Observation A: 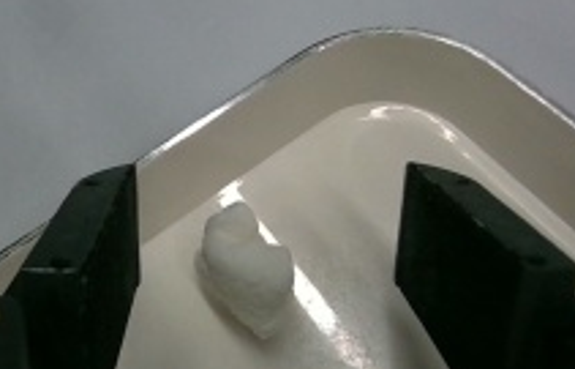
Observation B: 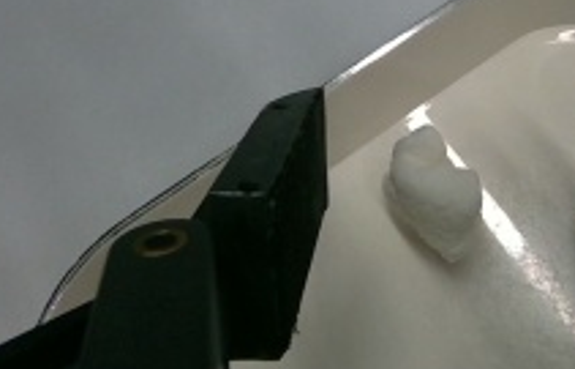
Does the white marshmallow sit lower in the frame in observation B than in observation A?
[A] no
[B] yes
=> [A] no
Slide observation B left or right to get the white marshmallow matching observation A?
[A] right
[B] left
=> [B] left
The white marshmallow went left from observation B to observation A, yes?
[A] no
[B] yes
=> [B] yes
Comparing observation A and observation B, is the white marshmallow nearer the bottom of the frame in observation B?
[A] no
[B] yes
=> [A] no
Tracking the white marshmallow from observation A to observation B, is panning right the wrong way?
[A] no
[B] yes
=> [A] no
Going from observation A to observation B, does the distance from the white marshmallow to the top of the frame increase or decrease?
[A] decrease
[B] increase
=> [A] decrease
